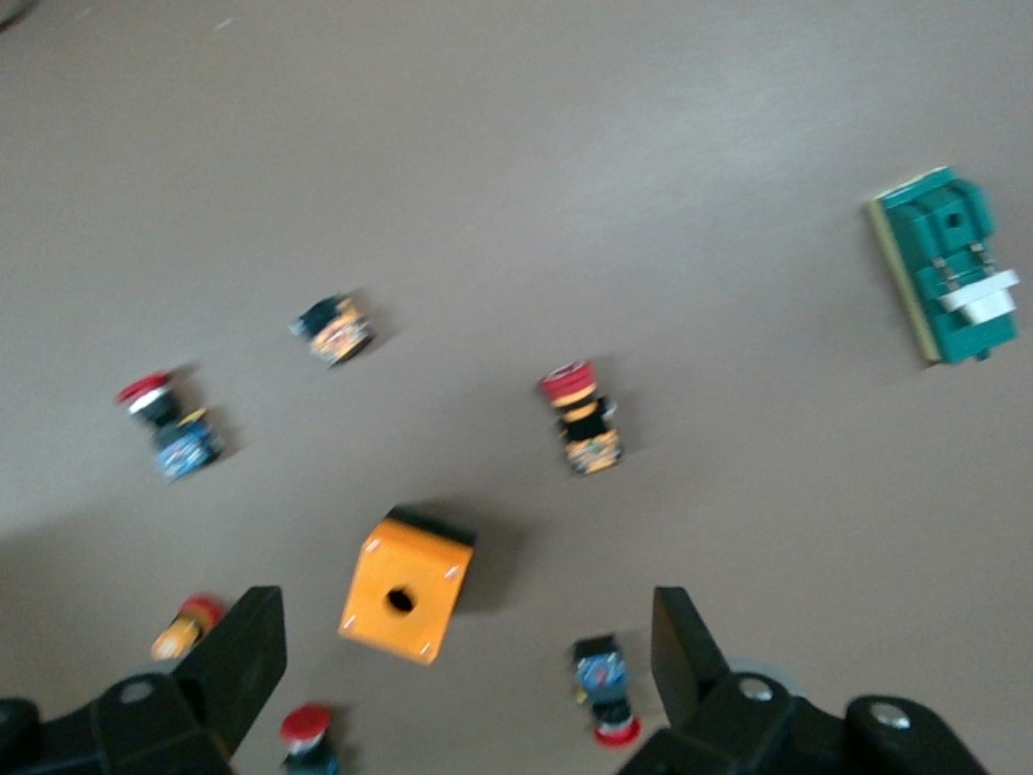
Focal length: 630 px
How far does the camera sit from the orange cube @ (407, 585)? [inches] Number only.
17.1
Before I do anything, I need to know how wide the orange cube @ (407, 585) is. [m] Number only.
0.074
